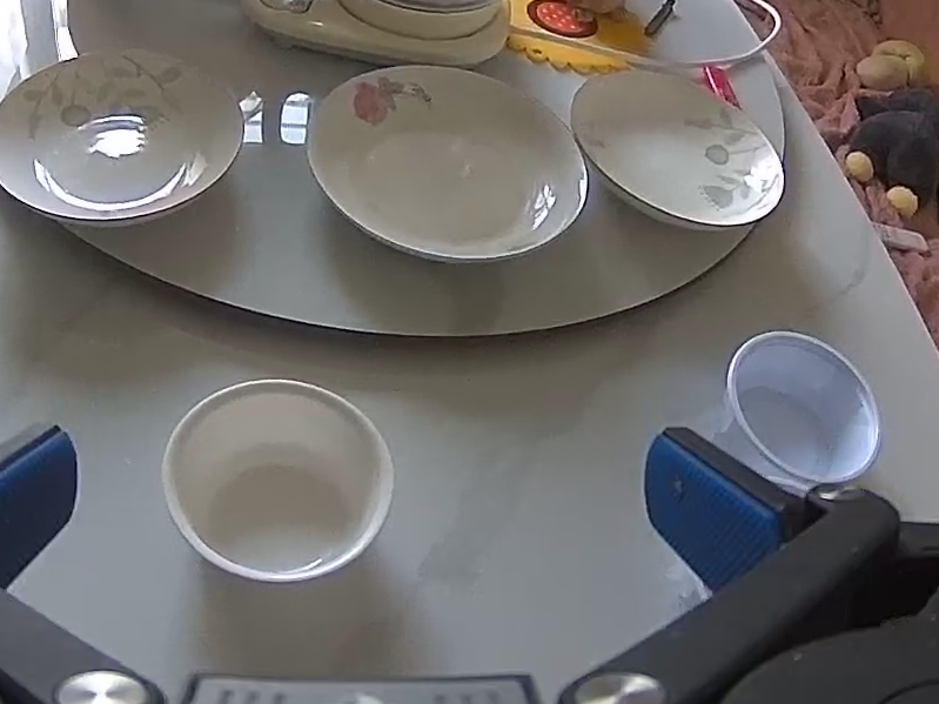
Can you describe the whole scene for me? A gripper with two padded fingers reaches over a pale table, with a white bowl between its fingers and a translucent cup to the right. Behind them, three dishes with plant and flower designs sit on a raised round surface, in front of a cream-coloured object with a rounded base. At the far right, beyond the table's edge, there is pink fabric with a dark plush-looking item on it.
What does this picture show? It shows a gripper's view of a table set with several dishes, including a bowl, a cup and some decorated plates.
Hey, how wide's the white bowl at (276, 494)? (Unit: millimetres) Tell me briefly. Maybe 122 mm.
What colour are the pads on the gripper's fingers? The pads on the gripper's fingers are blue.
